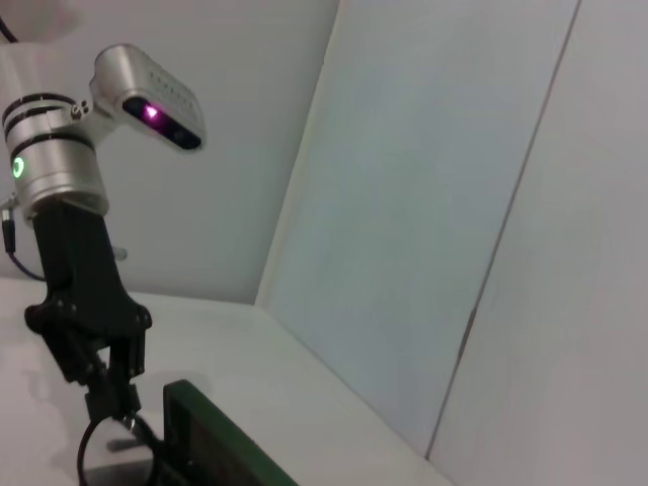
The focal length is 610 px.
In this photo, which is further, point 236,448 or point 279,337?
point 279,337

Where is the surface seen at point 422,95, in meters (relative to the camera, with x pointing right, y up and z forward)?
(0.102, 0.166, 0.683)

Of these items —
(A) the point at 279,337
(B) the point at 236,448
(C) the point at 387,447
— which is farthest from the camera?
(A) the point at 279,337

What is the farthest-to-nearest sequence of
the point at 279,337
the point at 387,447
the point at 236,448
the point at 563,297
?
the point at 279,337
the point at 387,447
the point at 563,297
the point at 236,448

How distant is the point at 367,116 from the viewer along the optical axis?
2.507ft

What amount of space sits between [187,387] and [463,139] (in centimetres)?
36.3

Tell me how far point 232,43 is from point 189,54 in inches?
2.32

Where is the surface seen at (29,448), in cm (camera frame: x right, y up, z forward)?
(-21.4, -14.4, 43.9)

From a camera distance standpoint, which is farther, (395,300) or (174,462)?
(395,300)

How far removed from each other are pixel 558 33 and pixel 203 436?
1.461ft

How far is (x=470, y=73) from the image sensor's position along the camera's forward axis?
62.8 cm

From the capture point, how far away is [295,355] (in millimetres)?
769

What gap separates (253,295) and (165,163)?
23.9cm

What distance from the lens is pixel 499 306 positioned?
1.828 ft

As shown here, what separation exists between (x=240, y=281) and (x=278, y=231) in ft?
0.308

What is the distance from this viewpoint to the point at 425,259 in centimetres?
64.2

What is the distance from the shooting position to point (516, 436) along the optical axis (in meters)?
0.524

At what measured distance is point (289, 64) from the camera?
33.19 inches

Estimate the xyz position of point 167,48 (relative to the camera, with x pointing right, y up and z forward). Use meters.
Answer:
(-0.200, 0.241, 0.757)

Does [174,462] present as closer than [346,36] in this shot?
Yes

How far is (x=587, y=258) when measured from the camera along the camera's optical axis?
0.492 meters

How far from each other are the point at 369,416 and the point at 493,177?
28.7 cm

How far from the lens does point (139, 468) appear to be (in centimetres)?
45.4
